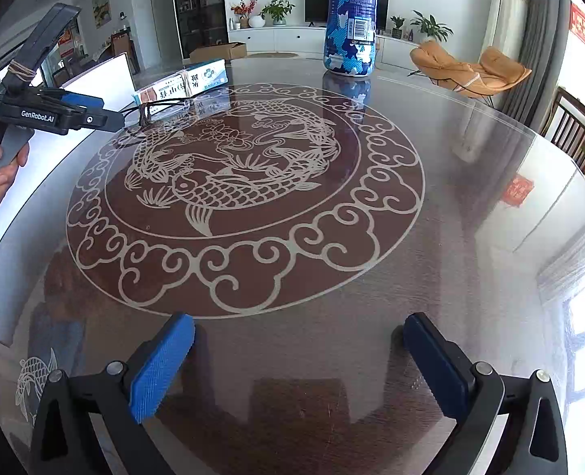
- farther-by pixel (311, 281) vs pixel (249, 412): 4 cm
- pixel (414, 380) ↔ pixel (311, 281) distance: 7 cm
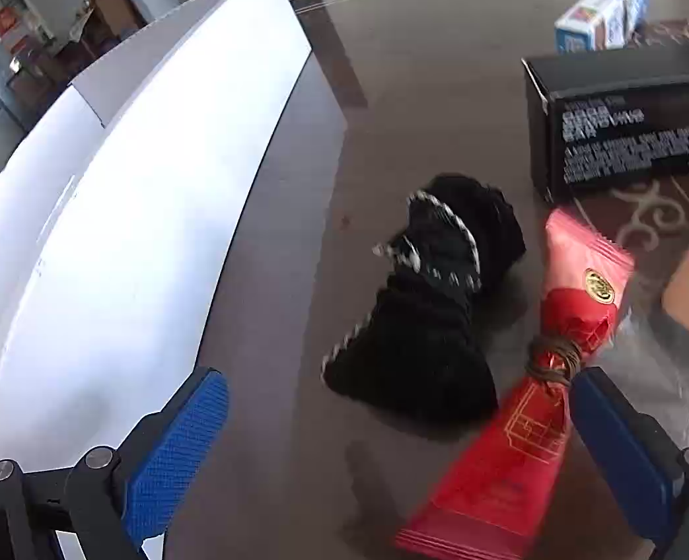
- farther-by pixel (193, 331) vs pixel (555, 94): 8 cm
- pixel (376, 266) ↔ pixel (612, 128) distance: 12 cm
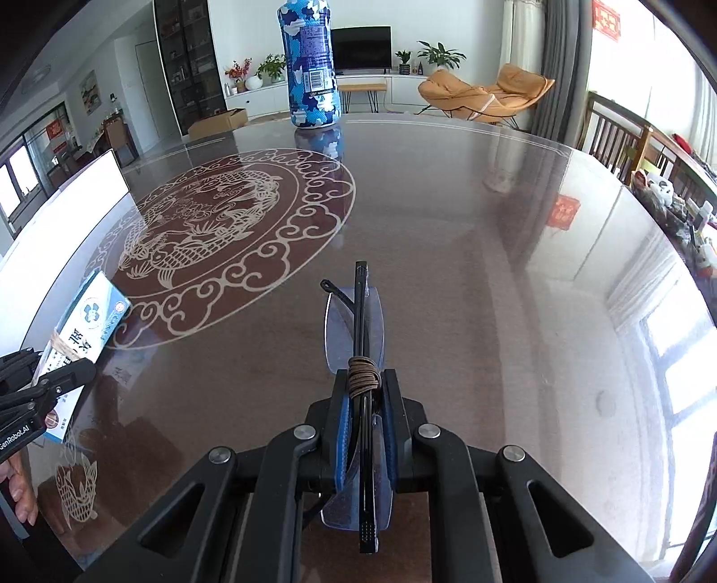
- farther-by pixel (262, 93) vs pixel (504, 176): 184 cm
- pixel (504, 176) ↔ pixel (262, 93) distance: 305 cm
